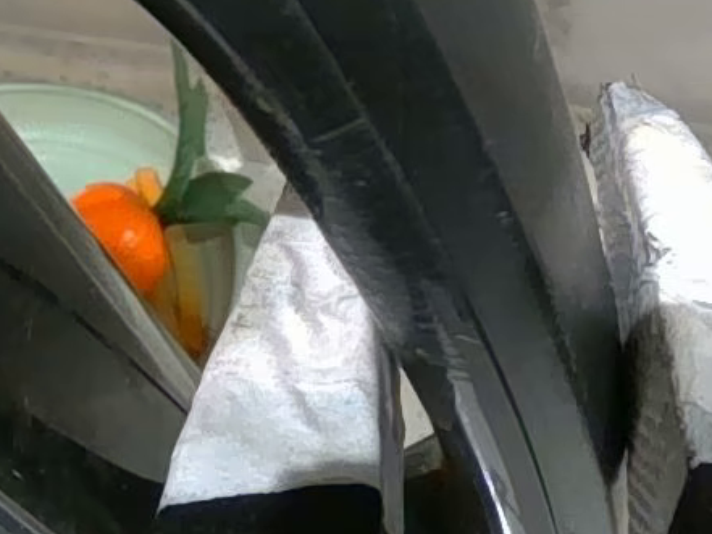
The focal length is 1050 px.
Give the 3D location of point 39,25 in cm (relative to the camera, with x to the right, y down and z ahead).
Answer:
(-15.1, -11.6, 49.7)

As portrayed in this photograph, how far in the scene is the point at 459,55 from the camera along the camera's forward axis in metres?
0.073

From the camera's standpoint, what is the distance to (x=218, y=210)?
386 mm

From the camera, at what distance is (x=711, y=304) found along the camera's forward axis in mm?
90

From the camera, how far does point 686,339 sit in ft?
0.283

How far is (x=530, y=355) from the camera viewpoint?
0.087 metres

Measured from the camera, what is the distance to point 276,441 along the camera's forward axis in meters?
0.083

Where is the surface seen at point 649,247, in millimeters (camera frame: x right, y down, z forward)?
(27, -2, 95)

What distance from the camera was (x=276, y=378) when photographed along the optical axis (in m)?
0.089

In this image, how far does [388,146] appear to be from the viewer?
0.073 metres

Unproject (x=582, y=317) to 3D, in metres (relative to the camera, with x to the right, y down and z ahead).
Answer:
(0.020, 0.004, 0.091)

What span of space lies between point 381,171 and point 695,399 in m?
0.031

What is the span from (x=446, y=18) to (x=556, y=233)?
0.075ft

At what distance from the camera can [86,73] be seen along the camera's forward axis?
1.588 ft
